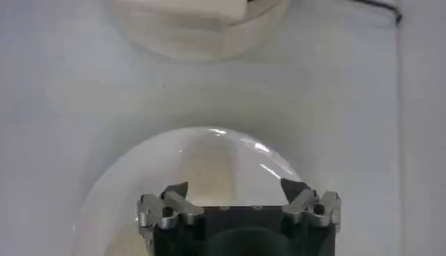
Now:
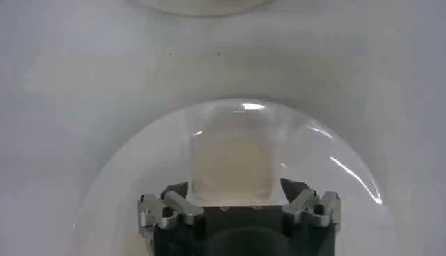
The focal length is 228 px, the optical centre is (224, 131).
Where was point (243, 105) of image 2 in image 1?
[215, 131]
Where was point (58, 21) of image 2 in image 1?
[75, 53]
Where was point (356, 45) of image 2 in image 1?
[303, 91]
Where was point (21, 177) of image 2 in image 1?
[33, 175]
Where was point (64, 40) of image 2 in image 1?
[79, 68]
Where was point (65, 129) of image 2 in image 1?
[73, 138]
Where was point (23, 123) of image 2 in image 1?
[39, 132]
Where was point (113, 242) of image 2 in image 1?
[105, 231]
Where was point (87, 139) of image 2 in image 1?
[91, 148]
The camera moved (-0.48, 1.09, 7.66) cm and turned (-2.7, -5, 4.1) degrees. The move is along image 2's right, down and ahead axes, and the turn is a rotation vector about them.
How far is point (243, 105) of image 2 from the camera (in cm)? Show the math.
In image 1: (215, 131)
Lens distortion: small
Corrected for the turn = (215, 131) rotated by (2.7, 5, -4.1) degrees = (235, 120)
Parallax in y = 120 − 105 = 15 px
Pixels from centre = 120 − 131 = -11 px
Depth = (focal length × move down − pixels from centre × move ahead) / parallax = (228 × 1.09 − (-11) × 7.66) / 15 = (248.52 − (-84.26)) / 15 = 332.78 / 15 = 22.2 cm
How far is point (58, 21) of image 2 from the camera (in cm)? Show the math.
In image 1: (75, 53)
Lens distortion: small
Corrected for the turn = (75, 53) rotated by (2.7, 5, -4.1) degrees = (95, 55)
Parallax in x = 95 − 58 = 37 px
Pixels from centre = 95 − 224 = -129 px
Depth = (focal length × move right − pixels from centre × move ahead) / parallax = (228 × (-0.48) − (-129) × 7.66) / 37 = (-109.44 − (-988.14)) / 37 = 878.7 / 37 = 23.7 cm
